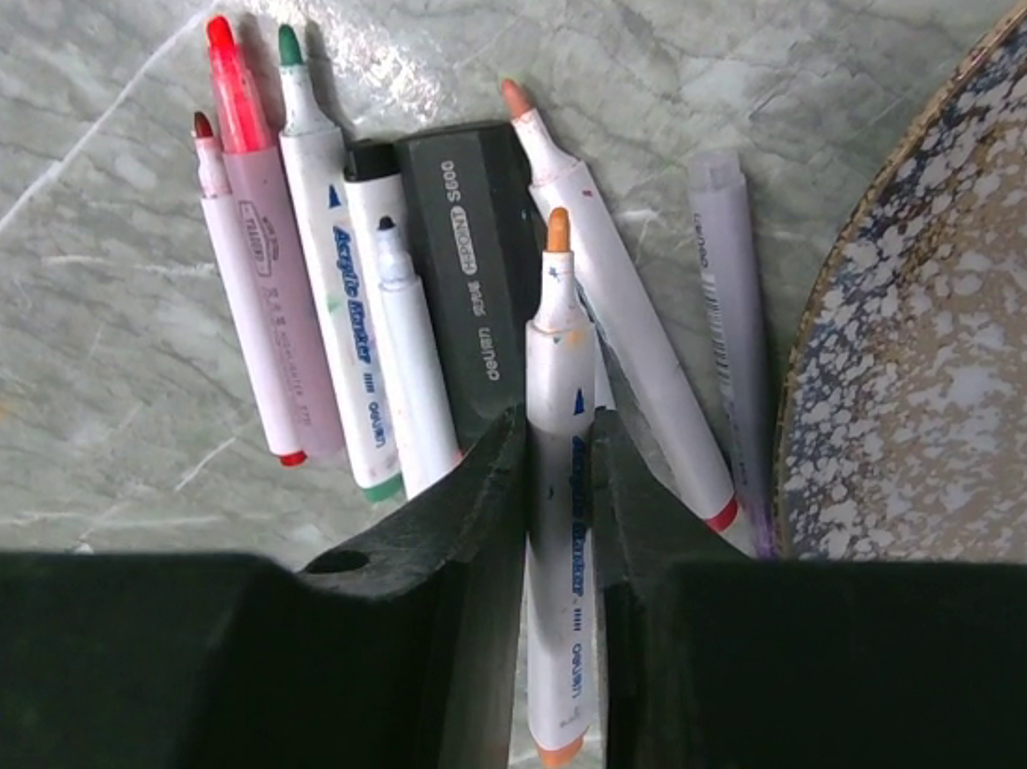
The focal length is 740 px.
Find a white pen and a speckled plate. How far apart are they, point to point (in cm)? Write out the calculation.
White pen: pixel (221, 212), depth ≈ 15.9 cm
Speckled plate: pixel (981, 375), depth ≈ 15.0 cm
Difference in the image plane ≈ 16.4 cm
Depth difference = 15.9 − 15.0 = 0.9 cm
Distance = √(difference in the image plane² + depth difference²) = √(16.4² + 0.9²) = 16.4 cm
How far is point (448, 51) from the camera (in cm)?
14.5
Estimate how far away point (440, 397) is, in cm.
16.4
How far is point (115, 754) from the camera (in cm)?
2.9
